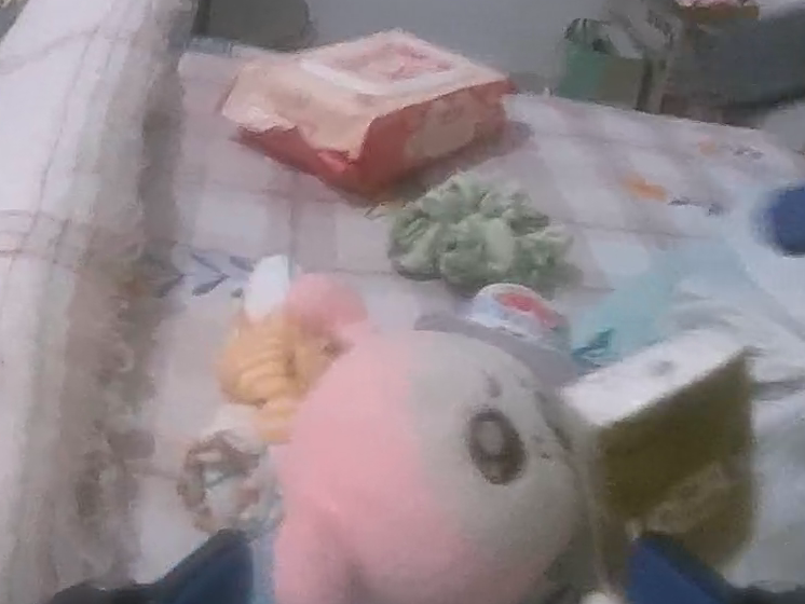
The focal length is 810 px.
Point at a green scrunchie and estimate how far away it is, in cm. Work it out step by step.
Position in the image: (477, 243)
Opposite edges: (389, 236), (564, 229)
Size in pixels = sqrt((564 - 389)^2 + (236 - 229)^2) = 175 px
Real size: about 9.1 cm
Depth = focal length * real size / size in pixels = 810 * 9.1 / 175 = 42.1 cm
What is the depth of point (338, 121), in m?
0.446
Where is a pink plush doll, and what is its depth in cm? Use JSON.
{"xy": [423, 475], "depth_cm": 19.8}
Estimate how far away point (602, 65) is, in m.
1.753
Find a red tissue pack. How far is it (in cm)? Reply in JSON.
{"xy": [369, 108], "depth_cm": 44.2}
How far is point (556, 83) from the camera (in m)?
1.994
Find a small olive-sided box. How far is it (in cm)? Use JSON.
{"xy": [660, 421], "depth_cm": 20.5}
